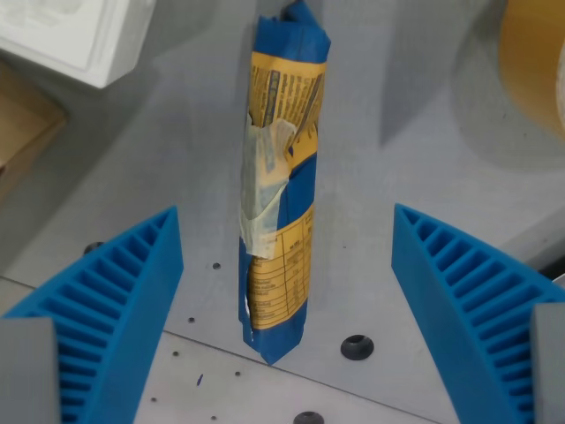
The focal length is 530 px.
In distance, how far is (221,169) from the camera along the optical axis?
239 millimetres

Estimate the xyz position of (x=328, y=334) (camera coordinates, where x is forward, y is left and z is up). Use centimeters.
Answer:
(28.4, -2.3, -6.2)

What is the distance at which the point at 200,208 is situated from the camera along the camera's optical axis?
24.7 centimetres

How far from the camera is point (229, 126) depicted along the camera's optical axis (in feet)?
0.754

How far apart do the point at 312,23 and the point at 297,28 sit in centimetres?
1.7

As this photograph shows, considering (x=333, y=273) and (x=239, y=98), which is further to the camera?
(x=333, y=273)

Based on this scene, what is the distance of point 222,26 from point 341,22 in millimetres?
47

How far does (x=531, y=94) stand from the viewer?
0.200 meters

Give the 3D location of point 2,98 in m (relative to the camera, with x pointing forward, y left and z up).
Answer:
(0.192, 0.101, 0.043)

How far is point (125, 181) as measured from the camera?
0.241m

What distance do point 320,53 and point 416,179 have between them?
8.6 centimetres

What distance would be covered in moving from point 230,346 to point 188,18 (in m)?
0.165

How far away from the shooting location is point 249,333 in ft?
0.776

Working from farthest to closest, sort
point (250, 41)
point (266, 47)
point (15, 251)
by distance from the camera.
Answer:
point (15, 251) → point (250, 41) → point (266, 47)

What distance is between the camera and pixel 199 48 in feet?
0.704

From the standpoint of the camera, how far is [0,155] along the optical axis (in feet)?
0.574

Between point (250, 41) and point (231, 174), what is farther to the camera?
point (231, 174)

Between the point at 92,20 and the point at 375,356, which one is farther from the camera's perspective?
the point at 375,356

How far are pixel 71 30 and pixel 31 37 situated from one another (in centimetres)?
1.3

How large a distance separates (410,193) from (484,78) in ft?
0.190

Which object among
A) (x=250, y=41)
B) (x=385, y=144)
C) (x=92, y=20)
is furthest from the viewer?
(x=385, y=144)

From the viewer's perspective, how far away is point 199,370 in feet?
0.958

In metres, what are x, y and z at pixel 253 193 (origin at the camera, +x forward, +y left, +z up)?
(0.206, 0.012, 0.010)
